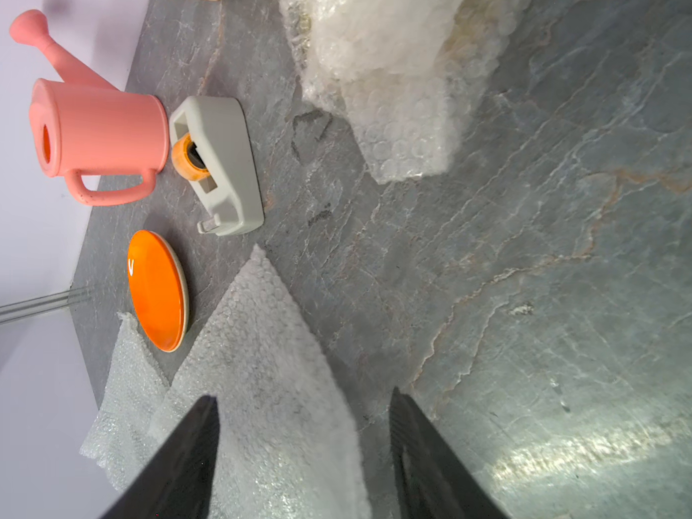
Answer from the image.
Query: Within 0.05 m, is the end effector aimed at the bubble wrap at pixel x=442, y=14? (Y/N)
Result: N.
Query: What's the sideways correction so the jaws line up with the orange plate at pixel x=156, y=277 in meters?
Result: 0.189 m left.
Query: If the end effector travels 0.1 m straight along where it's pointed, does it stop short of the orange plate at pixel x=156, y=277? (Y/N)
Result: Y.
